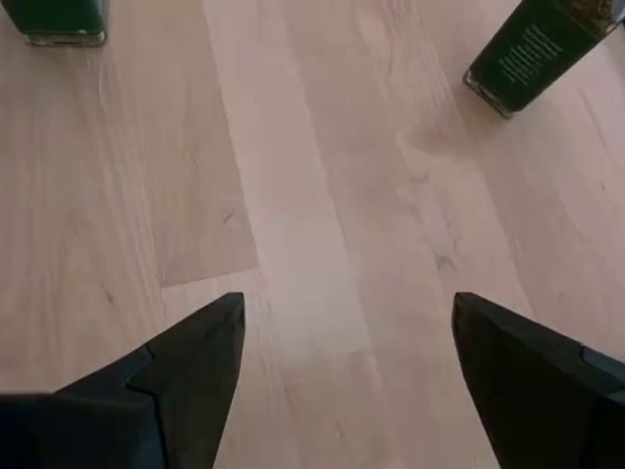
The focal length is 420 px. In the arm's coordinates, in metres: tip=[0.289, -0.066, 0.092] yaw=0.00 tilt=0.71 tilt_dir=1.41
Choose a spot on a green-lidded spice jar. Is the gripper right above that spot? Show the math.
Green-lidded spice jar: at (57, 21)
Going straight down, the gripper lands at: (299, 344)
Error right in the picture: about -0.128 m
Error up in the picture: about 0.152 m
Picture right, in the arm's axes = (cos(yaw), sin(yaw)) = (cos(0.00), sin(0.00)) = (1.000, 0.000)
Picture up, in the arm's axes = (-sin(yaw), cos(yaw)) = (0.000, 1.000)
Move = error right * picture right + error up * picture up = -0.128 * (1.000, 0.000) + 0.152 * (0.000, 1.000) = (-0.128, 0.152) m
Goal = tip + move = (0.289, -0.066) + (-0.128, 0.152) = (0.161, 0.086) m
Length of the move = sqrt((-0.128)^2 + 0.152^2) = 0.199 m
Lined up (within 0.02 m)? 0.199 >= 0.02, so no
